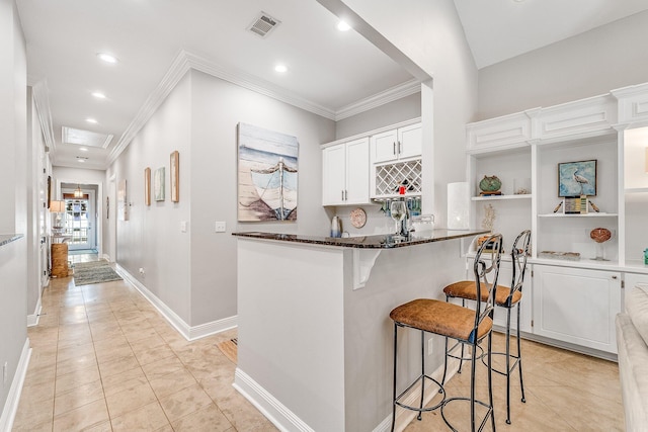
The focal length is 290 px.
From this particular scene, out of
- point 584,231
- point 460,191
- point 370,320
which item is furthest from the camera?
point 584,231

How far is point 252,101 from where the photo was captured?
3.48 meters

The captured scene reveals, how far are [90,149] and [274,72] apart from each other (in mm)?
6011

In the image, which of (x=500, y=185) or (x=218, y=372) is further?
(x=500, y=185)

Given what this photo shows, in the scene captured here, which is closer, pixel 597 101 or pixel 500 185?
pixel 597 101

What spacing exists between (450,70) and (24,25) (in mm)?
3775

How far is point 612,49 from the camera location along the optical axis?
267 centimetres

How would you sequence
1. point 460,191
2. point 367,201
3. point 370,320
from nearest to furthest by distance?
1. point 370,320
2. point 460,191
3. point 367,201

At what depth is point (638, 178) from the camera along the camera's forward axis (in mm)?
2422

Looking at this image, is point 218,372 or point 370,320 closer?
point 370,320

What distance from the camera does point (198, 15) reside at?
7.82 ft

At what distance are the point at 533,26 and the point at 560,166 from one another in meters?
1.44

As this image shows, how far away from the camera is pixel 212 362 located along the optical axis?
8.21 feet

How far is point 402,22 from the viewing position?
6.99 feet

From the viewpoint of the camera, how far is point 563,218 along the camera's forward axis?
9.50ft

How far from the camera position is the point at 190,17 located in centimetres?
241

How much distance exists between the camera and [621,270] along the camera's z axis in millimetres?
2342

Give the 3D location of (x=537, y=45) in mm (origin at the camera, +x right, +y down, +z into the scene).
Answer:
(2233, -1793, 3043)

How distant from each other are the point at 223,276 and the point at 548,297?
10.6ft

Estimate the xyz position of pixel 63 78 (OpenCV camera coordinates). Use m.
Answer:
(-3.08, -1.63, 3.43)

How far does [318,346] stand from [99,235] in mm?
9816

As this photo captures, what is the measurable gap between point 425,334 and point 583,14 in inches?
129

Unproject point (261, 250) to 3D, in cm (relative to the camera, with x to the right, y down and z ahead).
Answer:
(-41, 22, 190)
